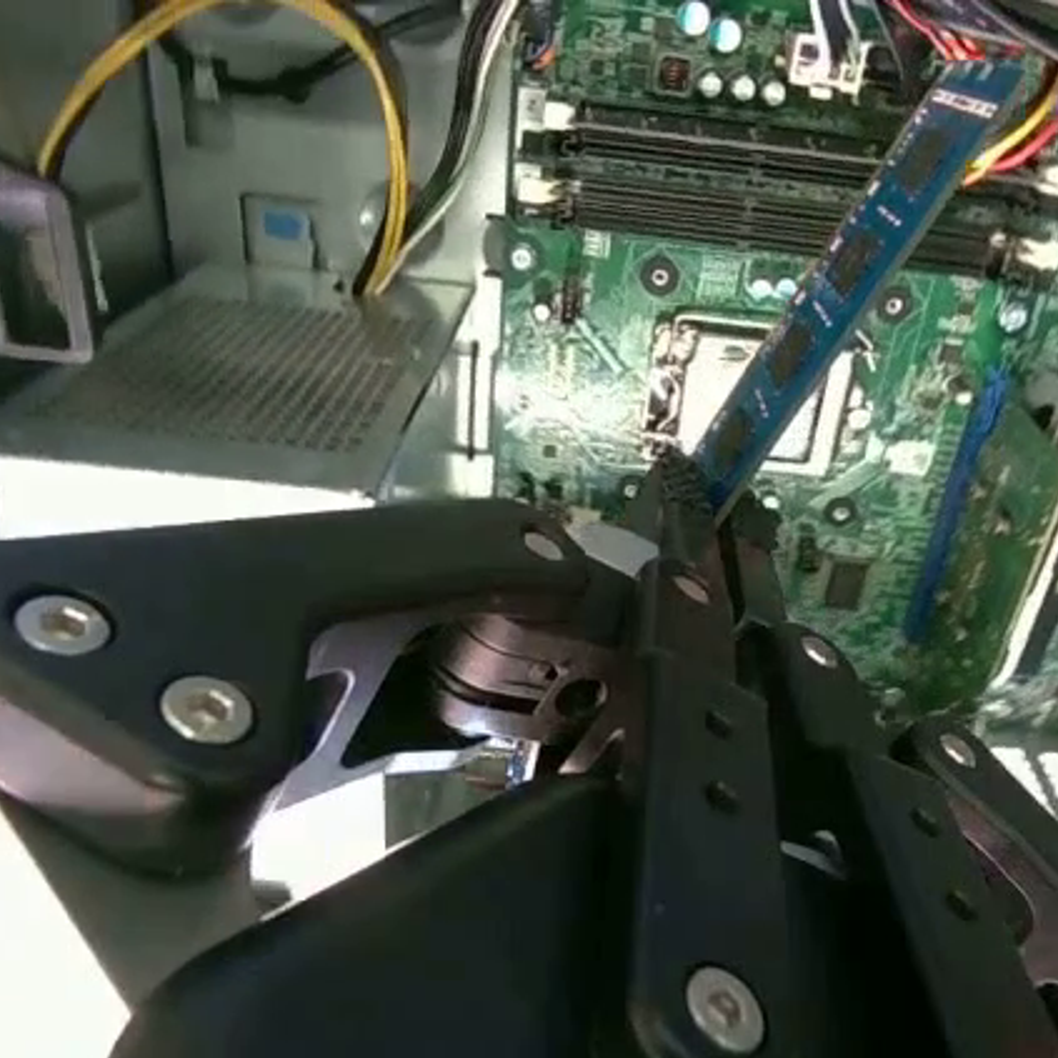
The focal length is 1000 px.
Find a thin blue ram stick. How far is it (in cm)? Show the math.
Position in the image: (944, 136)
Opposite edges: (711, 482), (994, 63)
Size in pixels = sqrt((994 - 711)^2 + (482 - 63)^2) = 506 px
True size ≈ 7.2 cm
Distance = focal length * true size / size in pixels = 1000 * 7.2 / 506 = 14.2 cm
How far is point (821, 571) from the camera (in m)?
0.37
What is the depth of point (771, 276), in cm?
30.9
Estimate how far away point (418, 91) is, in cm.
29.0
